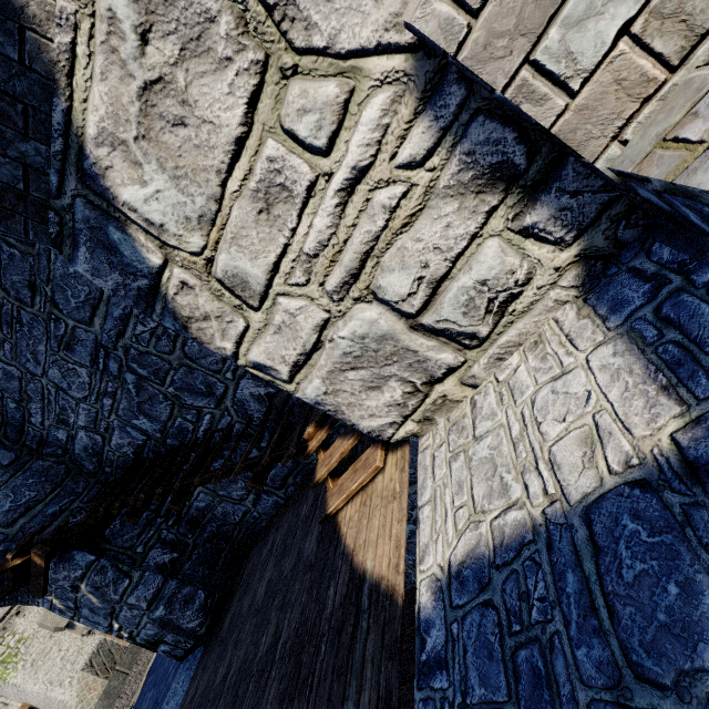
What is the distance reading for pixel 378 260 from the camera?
2.06 metres

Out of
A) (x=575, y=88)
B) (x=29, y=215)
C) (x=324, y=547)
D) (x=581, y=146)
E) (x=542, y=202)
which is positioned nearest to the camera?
(x=575, y=88)

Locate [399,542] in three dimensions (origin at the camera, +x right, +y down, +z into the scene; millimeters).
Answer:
(291, 1220, 2303)

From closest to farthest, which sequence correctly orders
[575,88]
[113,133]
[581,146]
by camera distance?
[575,88] < [581,146] < [113,133]

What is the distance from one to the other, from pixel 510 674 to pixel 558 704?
20 cm

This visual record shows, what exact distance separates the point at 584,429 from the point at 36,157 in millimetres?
3204

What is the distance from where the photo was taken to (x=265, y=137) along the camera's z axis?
5.95 feet

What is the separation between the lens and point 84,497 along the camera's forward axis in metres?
6.52

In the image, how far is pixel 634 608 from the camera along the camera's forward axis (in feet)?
3.37

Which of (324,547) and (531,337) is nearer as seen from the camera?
(531,337)

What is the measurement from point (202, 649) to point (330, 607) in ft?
17.5

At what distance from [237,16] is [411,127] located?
90cm

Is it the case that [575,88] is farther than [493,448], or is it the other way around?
[493,448]

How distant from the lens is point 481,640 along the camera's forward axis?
142 cm

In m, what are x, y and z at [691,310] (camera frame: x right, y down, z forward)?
(1.27, -0.16, 1.33)

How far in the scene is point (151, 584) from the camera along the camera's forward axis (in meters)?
5.95

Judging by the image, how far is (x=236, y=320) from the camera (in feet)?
8.03

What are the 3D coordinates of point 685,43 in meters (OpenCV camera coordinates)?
(1.19, -1.11, 1.27)

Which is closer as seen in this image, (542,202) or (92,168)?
(542,202)

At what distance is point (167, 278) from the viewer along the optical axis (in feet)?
7.72

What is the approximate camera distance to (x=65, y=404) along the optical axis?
230 inches

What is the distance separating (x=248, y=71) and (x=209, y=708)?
5.95 meters

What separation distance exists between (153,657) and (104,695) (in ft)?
5.71
